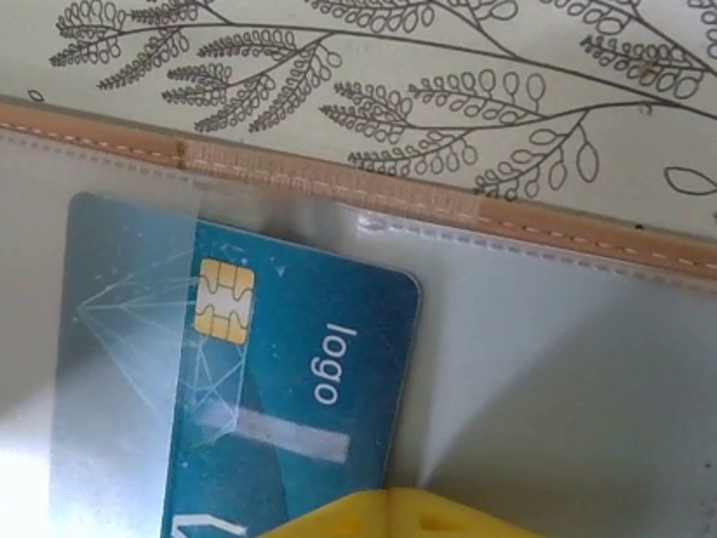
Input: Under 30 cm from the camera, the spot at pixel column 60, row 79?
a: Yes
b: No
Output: a
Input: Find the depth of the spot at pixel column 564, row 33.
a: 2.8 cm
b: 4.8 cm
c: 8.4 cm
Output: c
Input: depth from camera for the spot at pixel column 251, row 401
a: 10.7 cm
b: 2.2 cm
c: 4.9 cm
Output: a
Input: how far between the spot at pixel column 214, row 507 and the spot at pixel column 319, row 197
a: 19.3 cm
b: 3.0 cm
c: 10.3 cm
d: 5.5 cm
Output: d
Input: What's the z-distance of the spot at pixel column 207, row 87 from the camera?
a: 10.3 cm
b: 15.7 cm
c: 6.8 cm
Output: a
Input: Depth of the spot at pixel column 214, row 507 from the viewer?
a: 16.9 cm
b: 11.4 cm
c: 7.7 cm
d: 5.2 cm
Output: b
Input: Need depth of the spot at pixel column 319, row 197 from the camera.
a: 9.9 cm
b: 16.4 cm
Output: a
